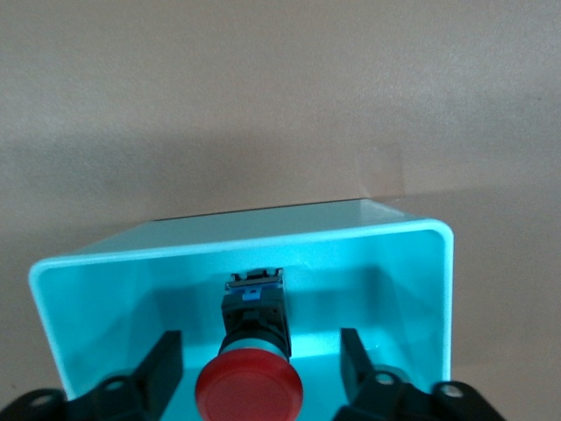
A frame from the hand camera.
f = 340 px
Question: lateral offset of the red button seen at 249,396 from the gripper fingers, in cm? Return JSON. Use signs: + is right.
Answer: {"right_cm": -0.1}

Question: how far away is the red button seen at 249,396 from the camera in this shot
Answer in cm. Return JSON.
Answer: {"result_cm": 11.4}

